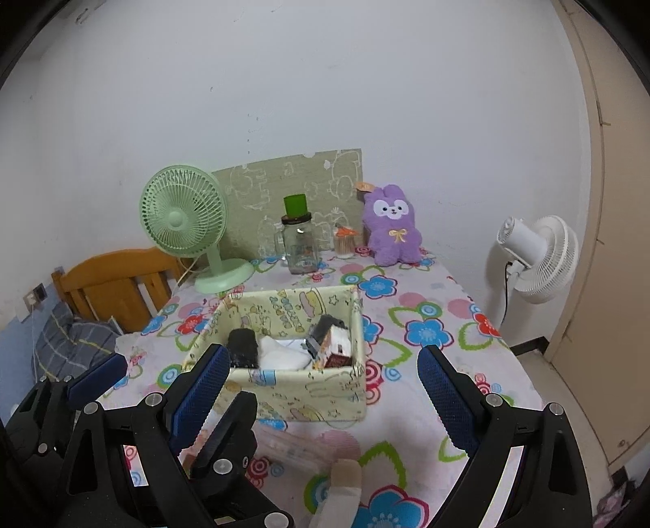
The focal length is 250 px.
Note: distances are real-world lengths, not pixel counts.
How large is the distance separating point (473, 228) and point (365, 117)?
1.580 feet

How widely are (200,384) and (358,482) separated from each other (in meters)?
0.201

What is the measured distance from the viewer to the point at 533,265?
54.7cm

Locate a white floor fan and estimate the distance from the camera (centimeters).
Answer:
(536, 259), 53.1 centimeters

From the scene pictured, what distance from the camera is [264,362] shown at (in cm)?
31.2

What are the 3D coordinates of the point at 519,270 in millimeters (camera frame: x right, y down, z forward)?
(591, -24, 585)

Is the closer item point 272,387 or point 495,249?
point 272,387

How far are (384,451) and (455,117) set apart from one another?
788mm

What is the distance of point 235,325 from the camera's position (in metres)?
0.354

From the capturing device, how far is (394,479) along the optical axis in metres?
0.183

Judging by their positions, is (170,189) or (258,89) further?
(258,89)

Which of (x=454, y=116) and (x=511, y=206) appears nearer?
(x=454, y=116)

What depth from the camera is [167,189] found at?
16.44 inches

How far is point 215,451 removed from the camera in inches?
2.67

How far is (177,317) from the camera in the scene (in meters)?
0.496

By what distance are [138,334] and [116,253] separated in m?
0.352

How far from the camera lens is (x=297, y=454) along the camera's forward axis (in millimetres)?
208

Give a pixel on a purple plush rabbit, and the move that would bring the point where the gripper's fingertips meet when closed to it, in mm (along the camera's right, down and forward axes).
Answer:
(392, 225), offset (164, -163, 443)

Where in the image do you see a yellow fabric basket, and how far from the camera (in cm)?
(301, 394), 22.6 cm

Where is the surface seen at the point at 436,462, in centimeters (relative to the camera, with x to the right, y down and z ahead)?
(11.7, 19.1, 18.8)
